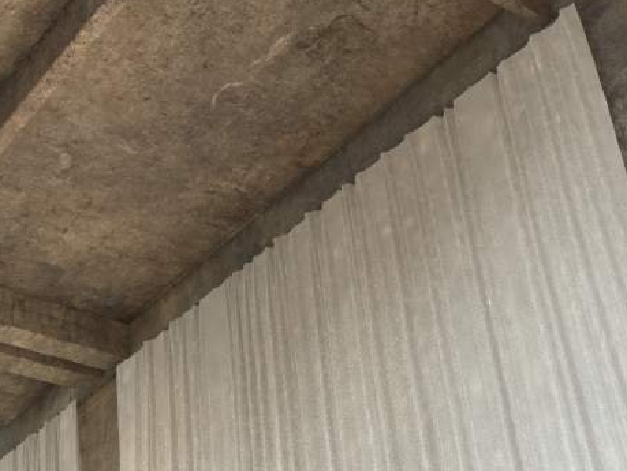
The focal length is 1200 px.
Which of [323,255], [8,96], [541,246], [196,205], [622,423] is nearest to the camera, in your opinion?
[622,423]

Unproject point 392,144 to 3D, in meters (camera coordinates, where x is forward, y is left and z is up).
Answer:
(12.72, -0.80, 0.93)

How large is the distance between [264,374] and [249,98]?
295 cm

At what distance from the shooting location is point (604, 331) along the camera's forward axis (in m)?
9.62

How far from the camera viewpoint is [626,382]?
369 inches

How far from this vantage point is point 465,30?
12.2m

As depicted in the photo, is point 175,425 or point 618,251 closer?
point 618,251

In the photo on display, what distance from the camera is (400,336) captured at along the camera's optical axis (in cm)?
1145

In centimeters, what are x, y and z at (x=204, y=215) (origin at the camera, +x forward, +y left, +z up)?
(1421, 129, 24)

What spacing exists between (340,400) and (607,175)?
11.2 ft

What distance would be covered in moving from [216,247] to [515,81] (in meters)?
4.84

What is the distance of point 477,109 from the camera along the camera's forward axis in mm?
11611

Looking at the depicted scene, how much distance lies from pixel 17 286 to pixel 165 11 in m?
5.11

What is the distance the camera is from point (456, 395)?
10.7 meters

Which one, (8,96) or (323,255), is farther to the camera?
(323,255)

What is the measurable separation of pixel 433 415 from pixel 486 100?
2.98 metres

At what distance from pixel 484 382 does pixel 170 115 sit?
14.6 ft

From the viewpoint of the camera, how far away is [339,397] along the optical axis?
11.8 metres

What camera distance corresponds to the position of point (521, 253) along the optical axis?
10.6m

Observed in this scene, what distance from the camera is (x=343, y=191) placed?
1279 centimetres

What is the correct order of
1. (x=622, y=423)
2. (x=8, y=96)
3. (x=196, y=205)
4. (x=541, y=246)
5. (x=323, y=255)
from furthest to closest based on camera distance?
(x=196, y=205) > (x=323, y=255) > (x=8, y=96) > (x=541, y=246) > (x=622, y=423)

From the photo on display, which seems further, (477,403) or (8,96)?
(8,96)

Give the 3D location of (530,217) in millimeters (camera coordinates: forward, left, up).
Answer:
(10569, -1829, 138)
